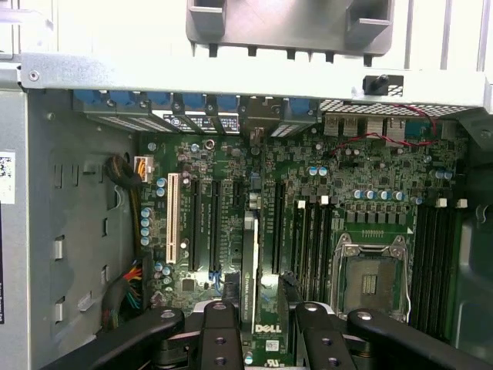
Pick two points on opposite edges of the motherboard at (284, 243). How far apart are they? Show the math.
Actual size: about 26.7 cm
Endpoints: (152, 254), (419, 232)
Size in pixels = sqrt((419 - 152)^2 + (254 - 232)^2) = 268 px
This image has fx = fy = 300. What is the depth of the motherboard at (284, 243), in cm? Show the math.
Depth = focal length * actual size / size in pixels = 300 * 26.7 / 268 = 29.9 cm
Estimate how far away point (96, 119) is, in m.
0.21
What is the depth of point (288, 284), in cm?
13.8
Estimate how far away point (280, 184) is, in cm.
29.3
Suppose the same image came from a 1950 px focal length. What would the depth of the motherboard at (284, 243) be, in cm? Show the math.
Depth = focal length * actual size / size in pixels = 1950 * 26.7 / 268 = 194.3 cm
